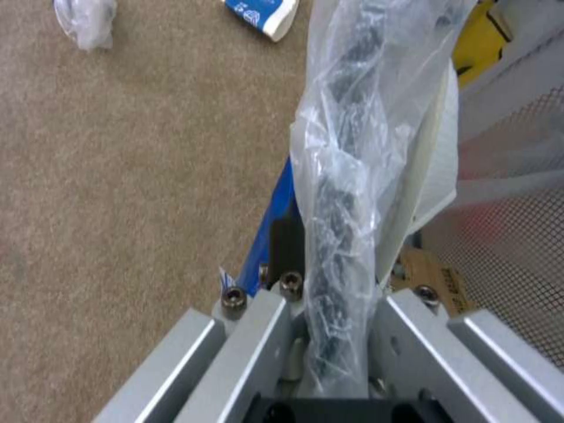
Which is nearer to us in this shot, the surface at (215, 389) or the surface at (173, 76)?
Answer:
The surface at (215, 389).
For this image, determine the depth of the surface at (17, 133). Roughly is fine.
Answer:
39 centimetres.
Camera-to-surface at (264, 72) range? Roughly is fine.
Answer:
46 centimetres.
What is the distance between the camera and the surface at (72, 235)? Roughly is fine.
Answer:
36 centimetres.
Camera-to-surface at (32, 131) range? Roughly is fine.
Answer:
39 centimetres.
